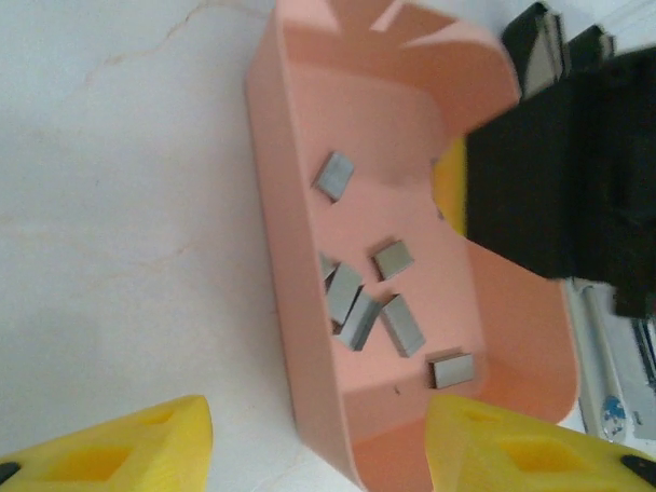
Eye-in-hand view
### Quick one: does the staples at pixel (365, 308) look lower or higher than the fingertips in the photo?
higher

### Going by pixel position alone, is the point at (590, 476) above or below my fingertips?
below

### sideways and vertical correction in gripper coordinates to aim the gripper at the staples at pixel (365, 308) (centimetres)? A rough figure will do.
right: 2 centimetres, down: 3 centimetres

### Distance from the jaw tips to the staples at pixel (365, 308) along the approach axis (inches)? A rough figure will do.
3 inches

